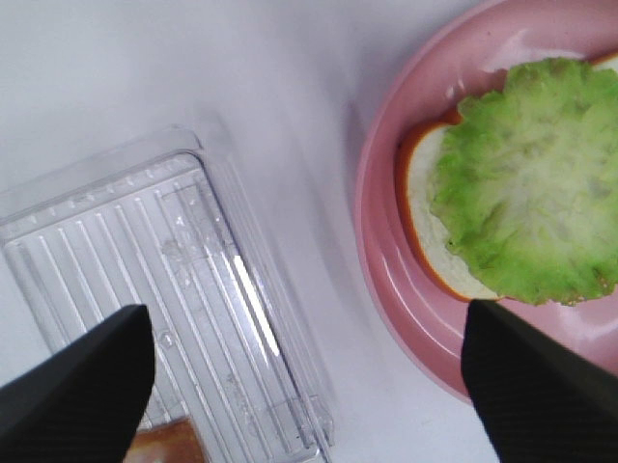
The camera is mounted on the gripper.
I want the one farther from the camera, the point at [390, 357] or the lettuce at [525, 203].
point at [390, 357]
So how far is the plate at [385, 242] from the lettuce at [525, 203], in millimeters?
69
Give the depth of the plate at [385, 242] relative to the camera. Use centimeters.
24.4
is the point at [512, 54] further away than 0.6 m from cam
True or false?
false
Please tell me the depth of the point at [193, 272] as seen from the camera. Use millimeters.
256
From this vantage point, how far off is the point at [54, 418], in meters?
0.076
